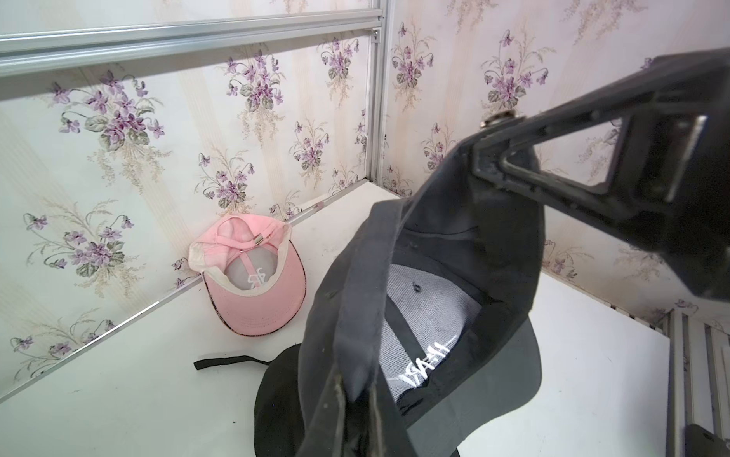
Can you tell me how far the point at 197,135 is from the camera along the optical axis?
1.521 ft

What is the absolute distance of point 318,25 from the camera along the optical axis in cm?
50.5

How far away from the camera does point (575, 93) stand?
1.573 ft

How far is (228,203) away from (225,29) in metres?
0.302

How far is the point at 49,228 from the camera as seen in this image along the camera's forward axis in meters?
0.364

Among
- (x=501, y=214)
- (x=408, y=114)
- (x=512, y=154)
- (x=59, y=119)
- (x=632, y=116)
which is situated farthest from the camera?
(x=408, y=114)

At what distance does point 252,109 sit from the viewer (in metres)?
0.517

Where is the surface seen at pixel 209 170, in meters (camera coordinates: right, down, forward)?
(-0.306, -0.107, 0.503)

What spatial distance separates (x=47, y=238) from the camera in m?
0.365

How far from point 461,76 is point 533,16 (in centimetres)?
14.8

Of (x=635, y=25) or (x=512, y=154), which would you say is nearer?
(x=512, y=154)

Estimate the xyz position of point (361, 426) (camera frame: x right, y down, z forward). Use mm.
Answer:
(-1, 52, 73)

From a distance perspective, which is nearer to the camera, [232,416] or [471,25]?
[232,416]

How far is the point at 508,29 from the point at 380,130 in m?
0.370

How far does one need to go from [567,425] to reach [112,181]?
75.3 cm

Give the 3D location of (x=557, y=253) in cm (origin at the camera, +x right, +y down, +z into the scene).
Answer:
(44.4, 5.4, 61.9)

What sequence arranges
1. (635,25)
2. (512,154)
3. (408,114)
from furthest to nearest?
(408,114) > (635,25) > (512,154)

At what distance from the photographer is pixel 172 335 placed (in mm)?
444

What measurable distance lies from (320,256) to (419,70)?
0.484m

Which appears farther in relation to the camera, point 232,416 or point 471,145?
point 232,416

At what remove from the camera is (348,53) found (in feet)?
2.041

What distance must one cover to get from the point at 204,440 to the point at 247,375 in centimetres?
8.5

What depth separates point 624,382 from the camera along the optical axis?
418 mm
